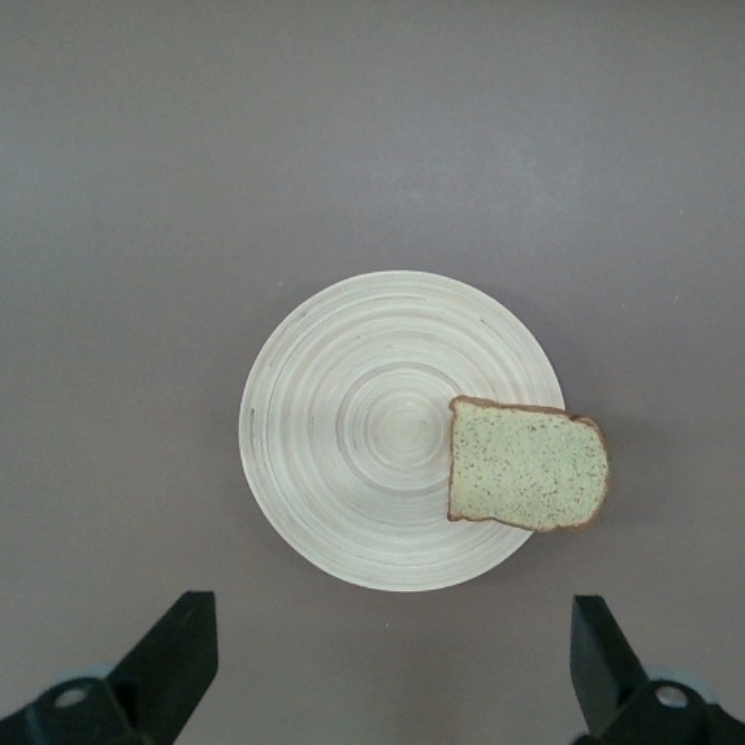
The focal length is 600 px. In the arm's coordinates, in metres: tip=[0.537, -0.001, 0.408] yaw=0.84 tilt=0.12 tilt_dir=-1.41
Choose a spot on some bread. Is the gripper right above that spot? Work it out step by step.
Bread: pixel (528, 464)
Where the gripper would land: (455, 368)
Error right in the picture: about 0.064 m
Error up in the picture: about -0.079 m
Picture right, in the arm's axes = (cos(yaw), sin(yaw)) = (cos(0.84), sin(0.84)) = (0.667, 0.745)
Picture up, in the arm's axes = (-sin(yaw), cos(yaw)) = (-0.745, 0.667)
Move = error right * picture right + error up * picture up = 0.064 * (0.667, 0.745) + (-0.079) * (-0.745, 0.667) = (0.102, -0.005) m
Goal = tip + move = (0.537, -0.001) + (0.102, -0.005) = (0.639, -0.006) m
Length of the move = sqrt(0.102^2 + (-0.005)^2) = 0.102 m
Lined up (within 0.02 m)? 0.102 >= 0.02, so no
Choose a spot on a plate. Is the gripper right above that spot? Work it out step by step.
Plate: pixel (356, 379)
Where the gripper would land: (455, 368)
Error right in the picture: about -0.093 m
Error up in the picture: about -0.010 m
Picture right, in the arm's axes = (cos(yaw), sin(yaw)) = (cos(0.84), sin(0.84)) = (0.667, 0.745)
Picture up, in the arm's axes = (-sin(yaw), cos(yaw)) = (-0.745, 0.667)
Move = error right * picture right + error up * picture up = -0.093 * (0.667, 0.745) + (-0.010) * (-0.745, 0.667) = (-0.055, -0.076) m
Goal = tip + move = (0.537, -0.001) + (-0.055, -0.076) = (0.482, -0.077) m
Length of the move = sqrt((-0.055)^2 + (-0.076)^2) = 0.094 m
Lined up (within 0.02 m)? 0.094 >= 0.02, so no
